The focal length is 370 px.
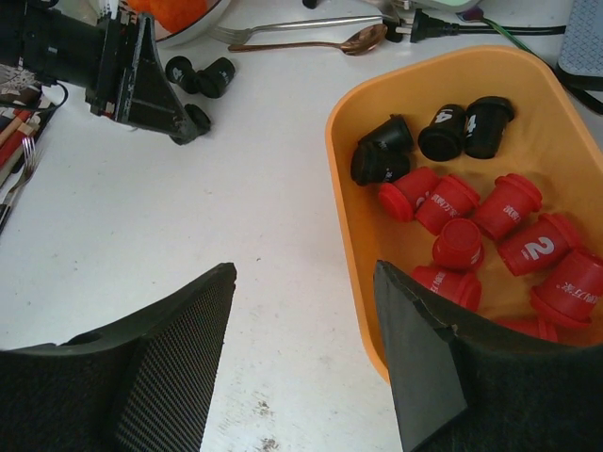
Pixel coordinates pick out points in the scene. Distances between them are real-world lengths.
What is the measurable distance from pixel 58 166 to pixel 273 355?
1.352 feet

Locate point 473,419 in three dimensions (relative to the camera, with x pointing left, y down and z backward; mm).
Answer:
(-30, 34, -65)

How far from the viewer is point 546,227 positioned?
0.799 feet

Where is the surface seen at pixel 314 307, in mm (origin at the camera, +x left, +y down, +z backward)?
(-8, 66, -309)

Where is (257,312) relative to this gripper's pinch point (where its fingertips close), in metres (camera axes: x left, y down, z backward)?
(0.035, 0.055, -0.175)

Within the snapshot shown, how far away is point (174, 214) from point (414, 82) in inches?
10.63

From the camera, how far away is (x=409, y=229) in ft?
1.00

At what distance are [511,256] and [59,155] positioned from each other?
55.7 centimetres

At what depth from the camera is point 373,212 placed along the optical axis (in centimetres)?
31.9

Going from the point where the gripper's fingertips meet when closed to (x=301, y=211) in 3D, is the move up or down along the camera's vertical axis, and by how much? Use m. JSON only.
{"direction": "up", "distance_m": 0.034}

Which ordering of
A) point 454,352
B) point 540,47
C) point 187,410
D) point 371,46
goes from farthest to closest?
point 371,46
point 540,47
point 187,410
point 454,352

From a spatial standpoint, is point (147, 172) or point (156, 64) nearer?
point (156, 64)

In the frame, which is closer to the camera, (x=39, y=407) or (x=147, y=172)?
(x=39, y=407)

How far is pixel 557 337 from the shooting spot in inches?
9.26

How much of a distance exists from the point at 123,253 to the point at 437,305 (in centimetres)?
38.2

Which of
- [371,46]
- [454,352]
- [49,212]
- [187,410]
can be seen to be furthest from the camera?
[49,212]

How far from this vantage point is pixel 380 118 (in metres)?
0.33

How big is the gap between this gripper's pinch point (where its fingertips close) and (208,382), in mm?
52

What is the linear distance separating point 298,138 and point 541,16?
0.26m

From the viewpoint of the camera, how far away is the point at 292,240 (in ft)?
1.11

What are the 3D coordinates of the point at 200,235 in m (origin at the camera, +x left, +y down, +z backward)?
(0.106, 0.008, -0.376)

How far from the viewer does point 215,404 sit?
30.4 cm

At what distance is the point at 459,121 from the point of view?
0.30 meters

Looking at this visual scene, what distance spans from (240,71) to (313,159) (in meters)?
0.18

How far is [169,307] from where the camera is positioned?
0.10 metres

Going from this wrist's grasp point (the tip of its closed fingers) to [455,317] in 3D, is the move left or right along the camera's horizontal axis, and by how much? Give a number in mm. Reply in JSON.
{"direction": "right", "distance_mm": 42}
